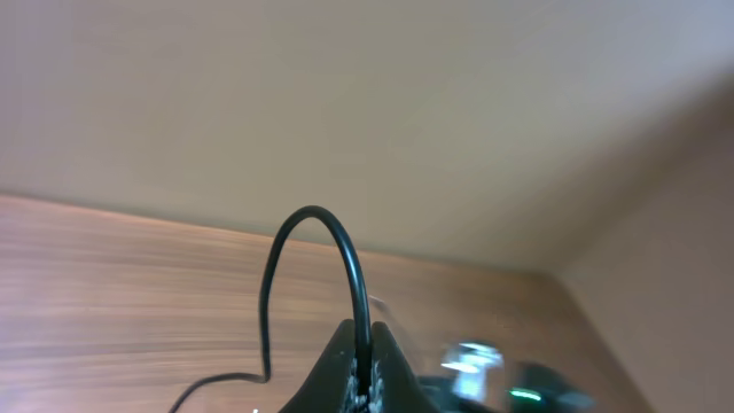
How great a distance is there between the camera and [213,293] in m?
0.57

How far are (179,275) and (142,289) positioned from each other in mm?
54

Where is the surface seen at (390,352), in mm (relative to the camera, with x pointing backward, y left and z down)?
(-74, -5, 29)

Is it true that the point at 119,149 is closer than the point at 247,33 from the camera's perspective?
No

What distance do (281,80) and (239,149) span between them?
0.13 m

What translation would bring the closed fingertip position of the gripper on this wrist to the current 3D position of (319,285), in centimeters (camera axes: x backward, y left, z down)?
(-58.0, 8.7, 10.7)

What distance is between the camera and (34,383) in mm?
403

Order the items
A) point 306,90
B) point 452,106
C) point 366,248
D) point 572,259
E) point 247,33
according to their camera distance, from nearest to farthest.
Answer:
point 247,33, point 306,90, point 452,106, point 366,248, point 572,259

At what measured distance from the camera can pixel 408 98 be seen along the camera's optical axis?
0.58 m

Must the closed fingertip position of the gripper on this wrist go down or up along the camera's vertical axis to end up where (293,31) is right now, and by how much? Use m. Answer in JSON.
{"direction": "up", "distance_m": 0.262}

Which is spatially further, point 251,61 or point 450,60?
point 450,60

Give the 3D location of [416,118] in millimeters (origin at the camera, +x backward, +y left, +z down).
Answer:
(-611, -81, -145)

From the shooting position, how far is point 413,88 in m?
0.57

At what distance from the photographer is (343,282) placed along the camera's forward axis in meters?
0.70

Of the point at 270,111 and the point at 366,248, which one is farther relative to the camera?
the point at 366,248

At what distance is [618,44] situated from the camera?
589 mm

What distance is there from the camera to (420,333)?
2.267ft

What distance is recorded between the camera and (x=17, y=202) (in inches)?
21.62

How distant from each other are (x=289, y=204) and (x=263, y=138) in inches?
5.81

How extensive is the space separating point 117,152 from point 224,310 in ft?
0.93

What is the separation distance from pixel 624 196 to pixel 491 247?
33.1 cm

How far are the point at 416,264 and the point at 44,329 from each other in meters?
0.64

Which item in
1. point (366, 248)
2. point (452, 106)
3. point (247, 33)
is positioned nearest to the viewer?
point (247, 33)

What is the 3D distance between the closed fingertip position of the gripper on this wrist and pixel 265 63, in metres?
0.49

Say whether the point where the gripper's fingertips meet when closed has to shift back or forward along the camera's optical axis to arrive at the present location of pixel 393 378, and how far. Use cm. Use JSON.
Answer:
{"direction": "back", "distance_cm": 3.1}

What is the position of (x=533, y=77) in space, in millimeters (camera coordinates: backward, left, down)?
(-600, -270, -211)

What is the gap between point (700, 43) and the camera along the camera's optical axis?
2.038 feet
